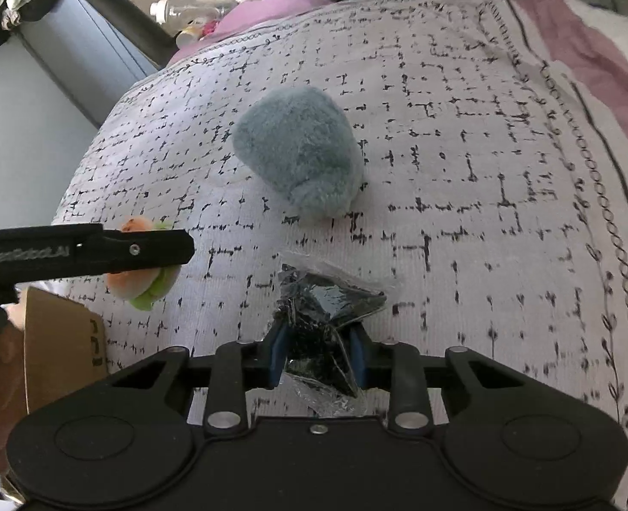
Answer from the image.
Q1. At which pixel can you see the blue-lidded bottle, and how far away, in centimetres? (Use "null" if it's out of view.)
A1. null

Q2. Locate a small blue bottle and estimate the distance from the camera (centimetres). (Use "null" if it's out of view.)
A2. null

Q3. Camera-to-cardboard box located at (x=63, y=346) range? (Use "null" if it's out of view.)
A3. approx. 21.0 cm

